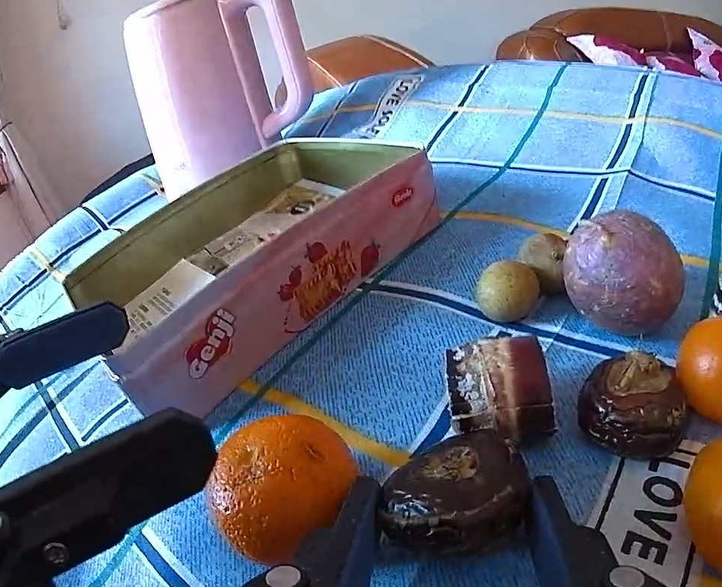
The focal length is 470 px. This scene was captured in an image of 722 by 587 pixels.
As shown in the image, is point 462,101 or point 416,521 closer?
point 416,521

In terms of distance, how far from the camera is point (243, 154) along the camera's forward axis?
43.5cm

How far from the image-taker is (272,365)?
0.674ft

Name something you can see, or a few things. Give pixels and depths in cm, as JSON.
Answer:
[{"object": "dark brown fruit", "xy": [453, 502], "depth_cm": 9.6}, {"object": "open tin", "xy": [264, 272], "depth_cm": 19.8}]

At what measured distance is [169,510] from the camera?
0.15 m

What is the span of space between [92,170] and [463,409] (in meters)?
2.47

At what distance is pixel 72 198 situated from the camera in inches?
80.20

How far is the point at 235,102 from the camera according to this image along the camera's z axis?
0.41 m

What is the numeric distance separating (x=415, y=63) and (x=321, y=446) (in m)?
1.23

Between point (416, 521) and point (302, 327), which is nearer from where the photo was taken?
point (416, 521)

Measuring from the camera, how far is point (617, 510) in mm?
106

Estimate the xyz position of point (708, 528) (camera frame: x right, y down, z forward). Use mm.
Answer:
(85, 56, 79)

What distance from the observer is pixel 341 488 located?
116 millimetres

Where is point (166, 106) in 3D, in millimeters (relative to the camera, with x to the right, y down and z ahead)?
(-196, -187, 403)

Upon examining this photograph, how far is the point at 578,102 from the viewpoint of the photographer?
0.34m

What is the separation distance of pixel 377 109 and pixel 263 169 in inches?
6.58

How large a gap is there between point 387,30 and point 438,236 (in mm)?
2297

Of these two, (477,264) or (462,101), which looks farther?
(462,101)
